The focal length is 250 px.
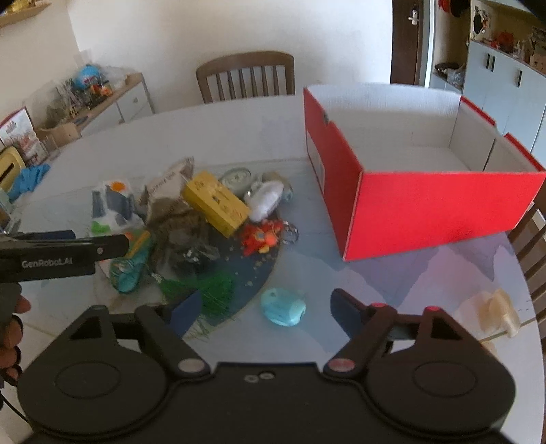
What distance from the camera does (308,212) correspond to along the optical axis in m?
0.295

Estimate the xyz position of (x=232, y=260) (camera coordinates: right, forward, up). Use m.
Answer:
(-0.036, 0.262, -0.027)

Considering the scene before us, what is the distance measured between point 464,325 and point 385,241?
12.1cm

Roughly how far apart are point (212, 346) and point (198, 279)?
2.85 inches

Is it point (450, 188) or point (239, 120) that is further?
point (239, 120)

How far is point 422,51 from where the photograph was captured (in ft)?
6.169

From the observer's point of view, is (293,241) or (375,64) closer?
(293,241)

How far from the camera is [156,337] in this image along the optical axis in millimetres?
67

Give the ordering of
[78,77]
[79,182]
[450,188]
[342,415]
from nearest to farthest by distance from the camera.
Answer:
[342,415] < [450,188] < [79,182] < [78,77]

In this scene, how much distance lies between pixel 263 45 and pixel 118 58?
0.758 m

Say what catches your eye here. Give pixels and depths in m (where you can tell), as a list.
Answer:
- blue cloth (29, 178)
- open red box (426, 212): 0.193 m
- wooden chair (247, 61): 0.955 m

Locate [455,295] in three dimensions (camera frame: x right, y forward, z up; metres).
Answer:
(0.189, 0.200, -0.062)

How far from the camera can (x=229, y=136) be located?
0.442m

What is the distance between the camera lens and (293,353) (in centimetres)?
19.4

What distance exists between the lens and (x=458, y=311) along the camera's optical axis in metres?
0.188

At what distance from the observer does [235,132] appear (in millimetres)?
449

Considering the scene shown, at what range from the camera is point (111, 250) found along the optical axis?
173 mm

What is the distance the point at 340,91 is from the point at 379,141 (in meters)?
0.110
